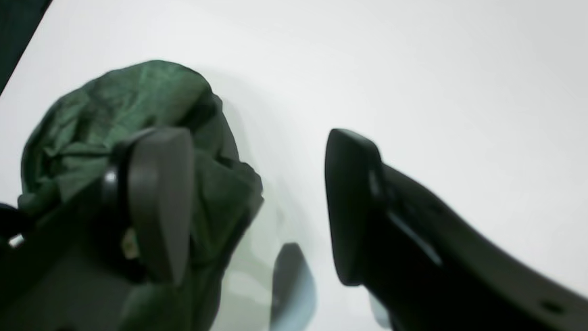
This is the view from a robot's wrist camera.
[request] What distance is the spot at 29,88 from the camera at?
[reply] Depth: 43.8 centimetres.
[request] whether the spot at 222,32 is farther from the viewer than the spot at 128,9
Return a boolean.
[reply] False
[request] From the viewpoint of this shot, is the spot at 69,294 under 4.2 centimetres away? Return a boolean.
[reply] False
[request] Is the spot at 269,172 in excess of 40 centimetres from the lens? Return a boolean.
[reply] False
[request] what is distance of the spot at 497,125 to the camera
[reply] Depth: 19.8 centimetres.
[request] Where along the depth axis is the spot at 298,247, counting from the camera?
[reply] Somewhere near 22.8 centimetres.
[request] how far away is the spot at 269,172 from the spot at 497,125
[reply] I'd say 13.7 centimetres.
